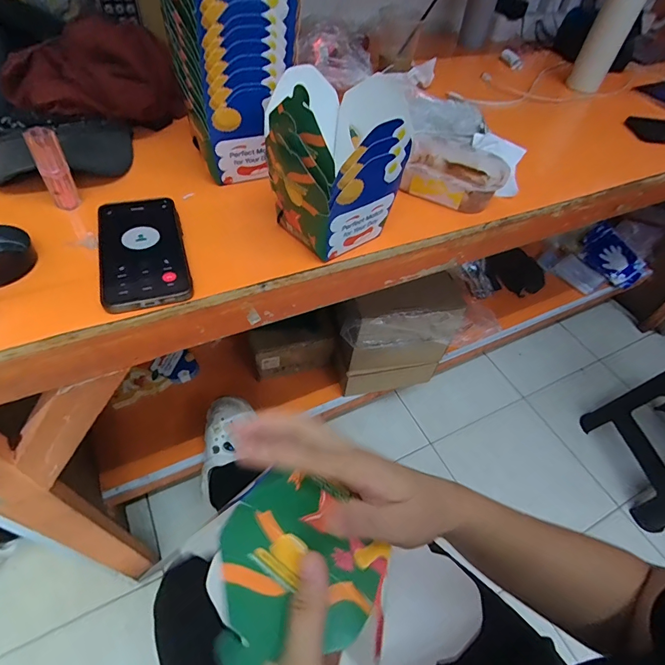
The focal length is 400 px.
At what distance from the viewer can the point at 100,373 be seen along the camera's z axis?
392 mm

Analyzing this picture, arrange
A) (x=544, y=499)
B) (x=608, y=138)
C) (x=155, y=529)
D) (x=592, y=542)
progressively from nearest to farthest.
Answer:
(x=592, y=542) → (x=608, y=138) → (x=155, y=529) → (x=544, y=499)

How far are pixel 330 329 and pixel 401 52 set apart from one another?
623 millimetres

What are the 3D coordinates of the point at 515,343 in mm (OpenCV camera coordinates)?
(693, 41, 1517)

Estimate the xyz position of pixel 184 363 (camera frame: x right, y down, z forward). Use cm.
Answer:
(-39.5, 8.3, 107.3)

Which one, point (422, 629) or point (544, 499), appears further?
point (544, 499)

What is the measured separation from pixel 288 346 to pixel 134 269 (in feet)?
2.312

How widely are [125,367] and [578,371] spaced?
58.97 inches

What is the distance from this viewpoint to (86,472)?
83.8cm

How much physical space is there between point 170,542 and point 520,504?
3.226ft

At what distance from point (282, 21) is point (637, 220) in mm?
1526

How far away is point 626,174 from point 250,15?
2.661 ft

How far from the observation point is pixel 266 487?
25.7 cm

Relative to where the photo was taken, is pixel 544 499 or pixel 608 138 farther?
pixel 544 499

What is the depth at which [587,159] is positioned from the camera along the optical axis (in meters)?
0.883

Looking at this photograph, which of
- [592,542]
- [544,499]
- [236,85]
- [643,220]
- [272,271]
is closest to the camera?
[592,542]

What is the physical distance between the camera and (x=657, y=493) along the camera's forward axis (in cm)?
107.5

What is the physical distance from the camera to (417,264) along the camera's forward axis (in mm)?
516

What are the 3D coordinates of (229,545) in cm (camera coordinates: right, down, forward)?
(-5.8, 12.0, 22.5)

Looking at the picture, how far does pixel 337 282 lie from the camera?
18.26 inches

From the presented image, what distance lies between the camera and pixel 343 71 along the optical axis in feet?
2.069

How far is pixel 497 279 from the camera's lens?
4.585ft

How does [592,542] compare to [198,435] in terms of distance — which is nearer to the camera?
[592,542]
